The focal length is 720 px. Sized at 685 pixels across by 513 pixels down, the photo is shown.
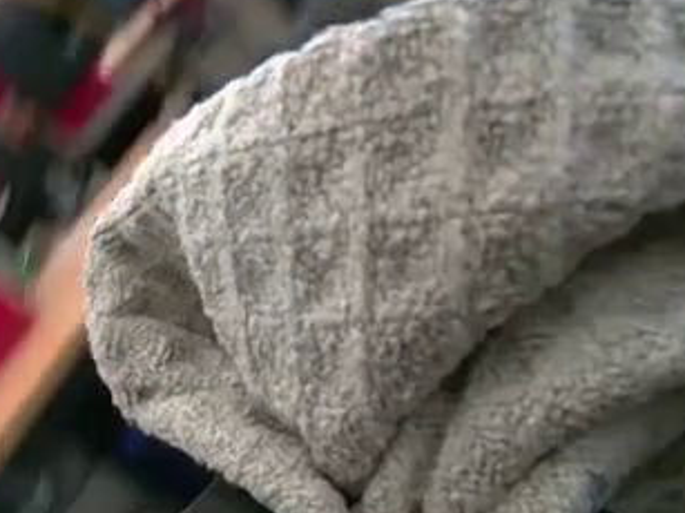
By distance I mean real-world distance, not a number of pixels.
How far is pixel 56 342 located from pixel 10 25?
5.434 feet

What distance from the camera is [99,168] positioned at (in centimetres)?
325.8

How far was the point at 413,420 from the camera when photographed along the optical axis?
2.93 inches

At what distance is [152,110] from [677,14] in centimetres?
331.2

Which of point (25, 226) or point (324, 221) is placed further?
point (25, 226)

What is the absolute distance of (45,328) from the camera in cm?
212.0

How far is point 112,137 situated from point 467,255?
3.324 metres

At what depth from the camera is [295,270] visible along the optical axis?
7.5cm

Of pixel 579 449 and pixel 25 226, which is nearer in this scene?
pixel 579 449

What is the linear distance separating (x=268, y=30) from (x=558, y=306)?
486.9 cm

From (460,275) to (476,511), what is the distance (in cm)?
2.3

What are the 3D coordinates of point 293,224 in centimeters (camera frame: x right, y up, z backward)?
(-0.5, 0.3, -7.5)

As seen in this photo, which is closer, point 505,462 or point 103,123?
point 505,462

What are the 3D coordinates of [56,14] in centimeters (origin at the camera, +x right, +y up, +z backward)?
(-120.6, 101.7, -302.8)

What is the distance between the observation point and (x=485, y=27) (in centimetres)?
7.3

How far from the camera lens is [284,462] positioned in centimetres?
7.4

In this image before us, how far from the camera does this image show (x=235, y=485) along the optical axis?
7.1 centimetres

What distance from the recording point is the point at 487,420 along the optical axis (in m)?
0.071

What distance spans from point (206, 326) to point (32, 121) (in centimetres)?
337.0

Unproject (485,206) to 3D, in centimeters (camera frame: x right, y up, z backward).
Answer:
(1.4, 0.5, -7.1)

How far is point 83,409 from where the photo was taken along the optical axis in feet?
9.201
